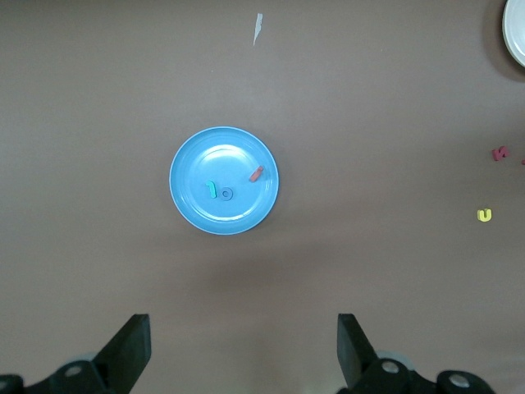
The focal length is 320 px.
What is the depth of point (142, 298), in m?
0.63
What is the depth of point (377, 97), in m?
0.59
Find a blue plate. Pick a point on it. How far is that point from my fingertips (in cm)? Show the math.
Where the fingertips would meet: pixel (245, 320), depth: about 16.4 cm
Blue plate: pixel (214, 193), depth: about 59.2 cm
Forward = object depth - fingertip depth = 59.2 - 16.4 = 42.8 cm
Right of the fingertips: about -8.4 cm
Down from the fingertips: about -7.6 cm
Straight-line distance = sqrt(forward^2 + right^2 + down^2) = sqrt(42.8^2 + (-8.4)^2 + (-7.6)^2) = 44.3 cm
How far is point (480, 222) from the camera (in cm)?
63.1
